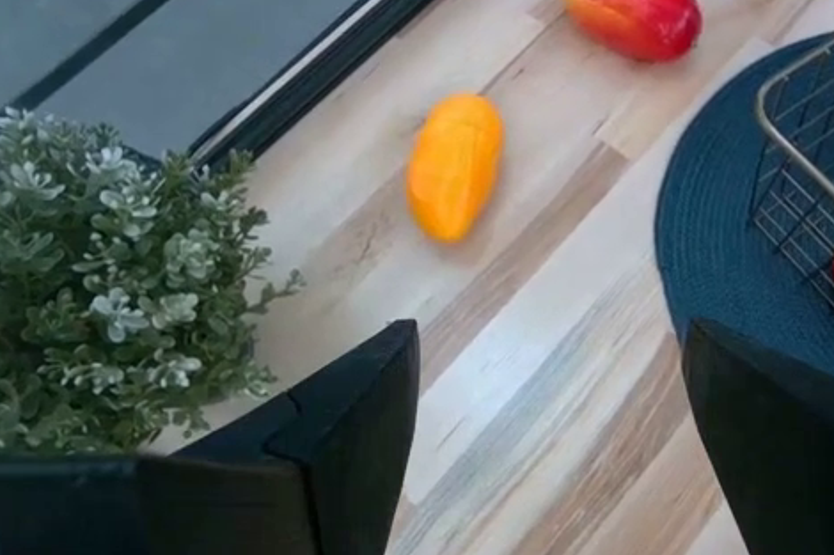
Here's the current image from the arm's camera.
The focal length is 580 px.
To make the orange pepper near 453,162 as far from the camera as the bushy potted plant, which way would the orange pepper near 453,162 need to move, away from the camera or toward the camera?
A) away from the camera B) toward the camera

B)

If the arm is centered on the orange pepper near 453,162 and needs to be centered on the bushy potted plant, does it move left or right in the camera view?
A) right B) left

B)

Suppose you trimmed away the left half of the picture. Would most of the bushy potted plant remain?
A) yes B) no

B)

If they were exactly equal in size, which would fill less of the frame: the orange pepper near 453,162 or the bushy potted plant?
A) the orange pepper B) the bushy potted plant

A)

